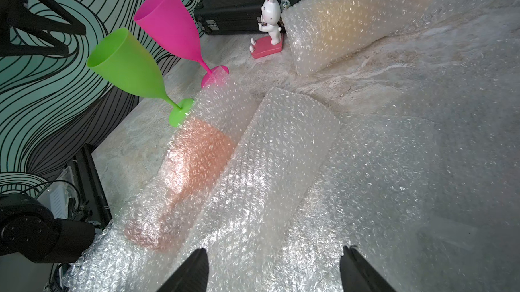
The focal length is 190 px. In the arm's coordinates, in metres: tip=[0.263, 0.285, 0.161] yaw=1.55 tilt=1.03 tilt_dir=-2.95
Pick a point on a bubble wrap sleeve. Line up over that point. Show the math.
Bubble wrap sleeve: pixel (353, 12)
Where the gripper would land: (314, 267)
Offset right in the picture ≈ 0.100 m
Offset up in the picture ≈ 0.303 m
Picture right, in the arm's axes = (cos(yaw), sin(yaw)) = (cos(1.55), sin(1.55)) = (0.021, 1.000)
Picture up, in the arm's axes = (-sin(yaw), cos(yaw)) = (-1.000, 0.021)
Move = offset right × picture right + offset up × picture up = 0.100 × (0.021, 1.000) + 0.303 × (-1.000, 0.021) = (-0.301, 0.106) m
New position = tip + move = (0.263, 0.285) + (-0.301, 0.106) = (-0.038, 0.391) m
Length of the move = √((-0.301)² + 0.106²) = 0.319 m
Lined up already (within 0.02 m)? 0.319 ≥ 0.02, so no
